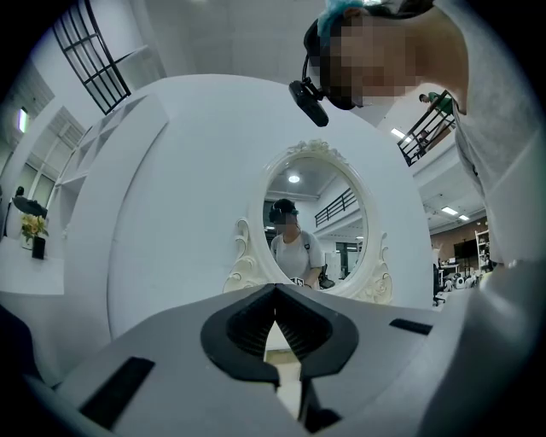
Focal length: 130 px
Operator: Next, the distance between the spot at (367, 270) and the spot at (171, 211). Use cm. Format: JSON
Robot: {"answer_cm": 82.0}
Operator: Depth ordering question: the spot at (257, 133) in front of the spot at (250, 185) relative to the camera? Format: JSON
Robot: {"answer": false}
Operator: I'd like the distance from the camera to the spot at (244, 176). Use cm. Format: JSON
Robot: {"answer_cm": 48.9}
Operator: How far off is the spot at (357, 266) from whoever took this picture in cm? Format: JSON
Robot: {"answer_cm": 44.8}
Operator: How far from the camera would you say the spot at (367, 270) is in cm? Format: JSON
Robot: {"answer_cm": 43.3}
